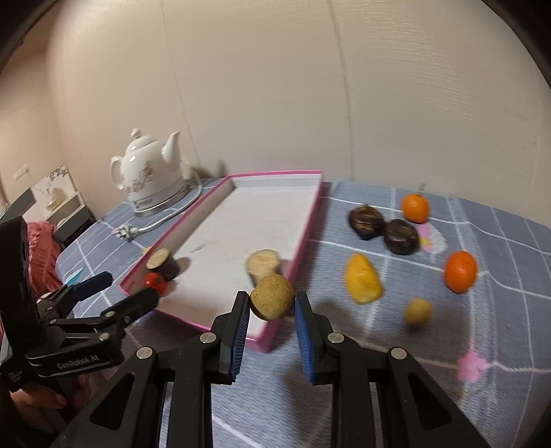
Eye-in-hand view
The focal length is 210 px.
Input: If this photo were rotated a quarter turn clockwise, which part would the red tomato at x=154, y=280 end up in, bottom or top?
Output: Top.
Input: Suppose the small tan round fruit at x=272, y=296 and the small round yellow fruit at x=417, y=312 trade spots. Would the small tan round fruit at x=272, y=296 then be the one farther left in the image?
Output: No.
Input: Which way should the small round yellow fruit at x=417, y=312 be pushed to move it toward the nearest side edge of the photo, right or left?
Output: Right.
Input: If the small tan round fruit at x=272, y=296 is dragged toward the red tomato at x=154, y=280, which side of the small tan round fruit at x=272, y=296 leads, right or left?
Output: Left.
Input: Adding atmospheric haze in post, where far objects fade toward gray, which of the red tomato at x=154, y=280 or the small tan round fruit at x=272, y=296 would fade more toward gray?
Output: The red tomato.
